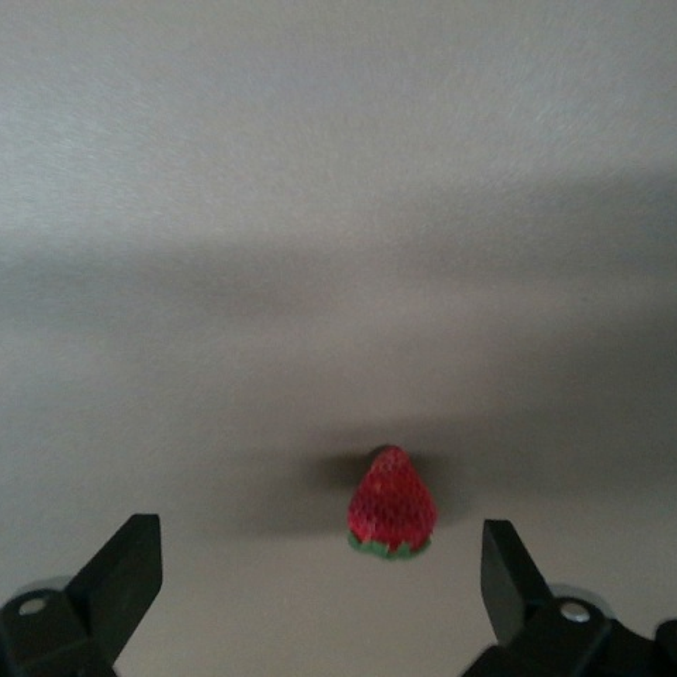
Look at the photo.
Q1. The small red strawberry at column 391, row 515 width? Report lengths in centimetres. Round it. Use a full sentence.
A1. From the image, the width of the small red strawberry at column 391, row 515 is estimated at 3 cm.

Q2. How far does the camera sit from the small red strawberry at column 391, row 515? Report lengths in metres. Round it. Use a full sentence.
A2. In camera coordinates, the small red strawberry at column 391, row 515 has a depth of 0.18 m.

